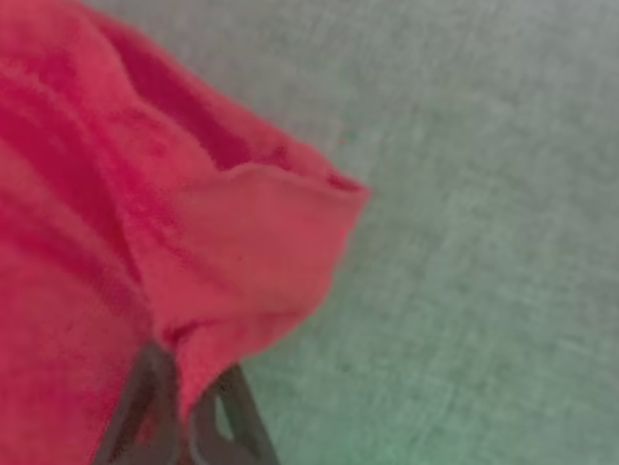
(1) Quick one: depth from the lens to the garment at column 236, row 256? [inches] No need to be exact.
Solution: 4
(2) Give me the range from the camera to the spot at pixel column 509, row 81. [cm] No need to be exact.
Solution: 13
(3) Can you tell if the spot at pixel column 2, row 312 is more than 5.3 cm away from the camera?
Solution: Yes
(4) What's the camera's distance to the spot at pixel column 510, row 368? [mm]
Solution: 126
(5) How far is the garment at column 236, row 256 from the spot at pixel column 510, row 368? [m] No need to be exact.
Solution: 0.05
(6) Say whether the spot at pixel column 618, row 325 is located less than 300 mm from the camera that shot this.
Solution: Yes
